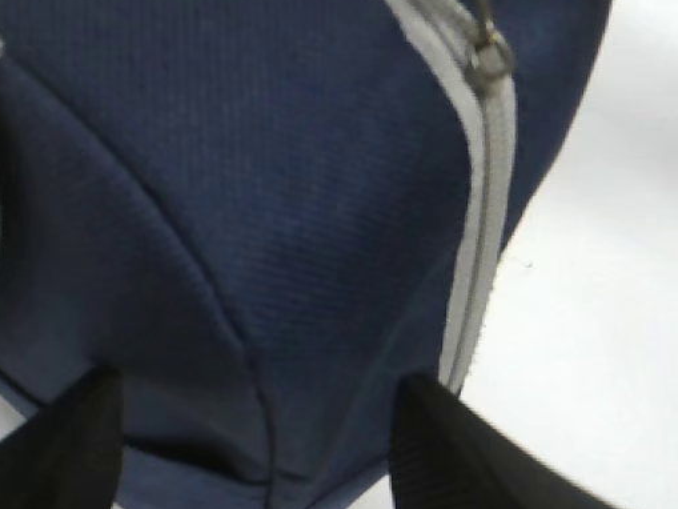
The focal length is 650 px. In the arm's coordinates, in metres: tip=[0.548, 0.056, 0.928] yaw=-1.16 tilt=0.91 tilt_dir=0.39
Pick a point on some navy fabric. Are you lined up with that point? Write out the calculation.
Navy fabric: pixel (232, 160)
Spot straight below the gripper: (264, 451)
Offset right in the picture ≈ -0.007 m
Offset up in the picture ≈ 0.022 m
Picture right, in the arm's axes = (cos(yaw), sin(yaw)) = (cos(-1.16), sin(-1.16)) = (0.399, -0.917)
Picture up, in the arm's axes = (-sin(yaw), cos(yaw)) = (0.917, 0.399)
Move = offset right · picture right + offset up · picture up = -0.007 · (0.399, -0.917) + 0.022 · (0.917, 0.399) = (0.017, 0.015) m
Goal = tip + move = (0.548, 0.056) + (0.017, 0.015) = (0.565, 0.071) m
Length of the move = √(0.017² + 0.015²) = 0.023 m
Lined up (within 0.02 m)? 0.023 ≥ 0.02, so no
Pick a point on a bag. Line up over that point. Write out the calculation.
Bag: pixel (223, 208)
Spot straight below the gripper: (264, 451)
Offset right in the picture ≈ -0.008 m
Offset up in the picture ≈ 0.016 m
Picture right, in the arm's axes = (cos(yaw), sin(yaw)) = (cos(-1.16), sin(-1.16)) = (0.399, -0.917)
Picture up, in the arm's axes = (-sin(yaw), cos(yaw)) = (0.917, 0.399)
Move = offset right · picture right + offset up · picture up = -0.008 · (0.399, -0.917) + 0.016 · (0.917, 0.399) = (0.011, 0.014) m
Goal = tip + move = (0.548, 0.056) + (0.011, 0.014) = (0.559, 0.070) m
Length of the move = √(0.011² + 0.014²) = 0.018 m
Lined up already (within 0.02 m)? 0.018 < 0.02, so yes
